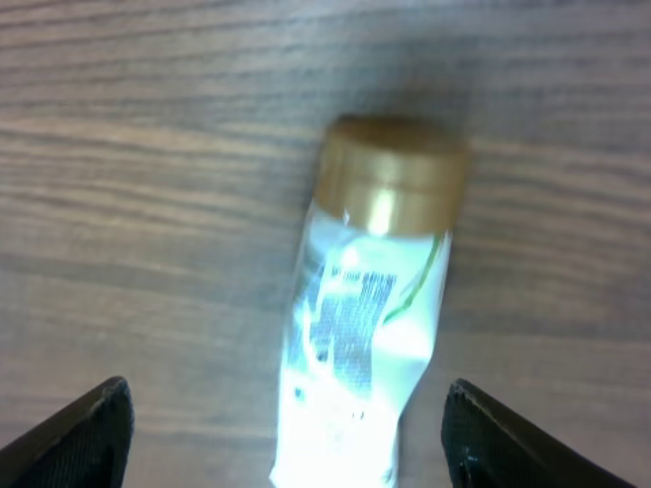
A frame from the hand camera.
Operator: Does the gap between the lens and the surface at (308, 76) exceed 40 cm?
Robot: No.
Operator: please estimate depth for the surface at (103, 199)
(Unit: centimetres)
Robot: 19.8 cm.
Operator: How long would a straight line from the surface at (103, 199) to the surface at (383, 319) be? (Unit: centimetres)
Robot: 13.9 cm.
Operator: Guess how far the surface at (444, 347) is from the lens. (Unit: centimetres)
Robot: 20.7 cm.
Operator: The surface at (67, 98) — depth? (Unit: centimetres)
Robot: 18.0 cm.
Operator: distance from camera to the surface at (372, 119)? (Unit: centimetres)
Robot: 17.0 cm.
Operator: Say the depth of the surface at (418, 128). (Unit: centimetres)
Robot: 16.9 cm.
